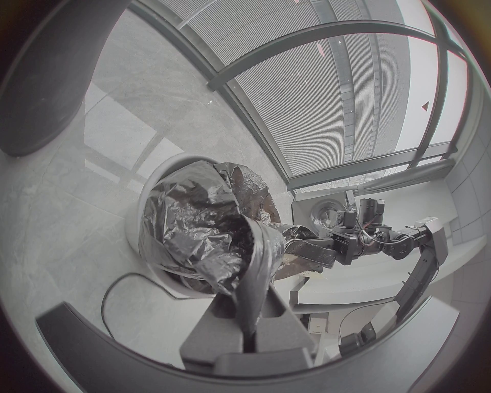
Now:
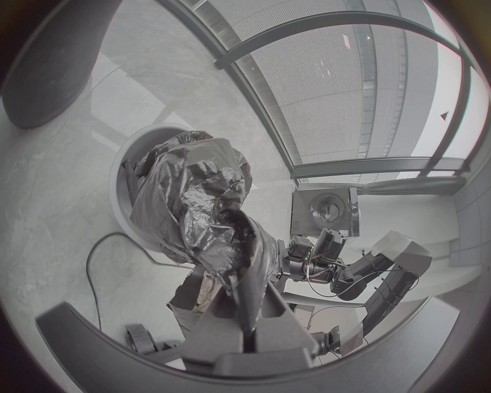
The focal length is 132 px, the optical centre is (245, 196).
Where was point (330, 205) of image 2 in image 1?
[330, 211]
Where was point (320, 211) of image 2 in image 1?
[321, 218]
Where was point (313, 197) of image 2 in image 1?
[312, 206]
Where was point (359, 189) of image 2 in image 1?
[354, 191]
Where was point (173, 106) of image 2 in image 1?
[174, 130]
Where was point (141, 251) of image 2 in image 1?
[160, 289]
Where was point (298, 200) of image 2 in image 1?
[297, 210]
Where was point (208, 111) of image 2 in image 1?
[208, 134]
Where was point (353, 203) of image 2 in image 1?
[351, 205]
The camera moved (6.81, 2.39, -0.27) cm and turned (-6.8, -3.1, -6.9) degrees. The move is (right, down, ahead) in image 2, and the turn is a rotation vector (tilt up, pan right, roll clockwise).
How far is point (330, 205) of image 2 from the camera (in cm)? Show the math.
Match in image 1: (330, 211)
Lens distortion: too large to triangulate
Depth ≈ 136.3 cm
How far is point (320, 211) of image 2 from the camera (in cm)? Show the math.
Match in image 1: (321, 218)
Lens distortion: too large to triangulate
Depth ≈ 142.3 cm
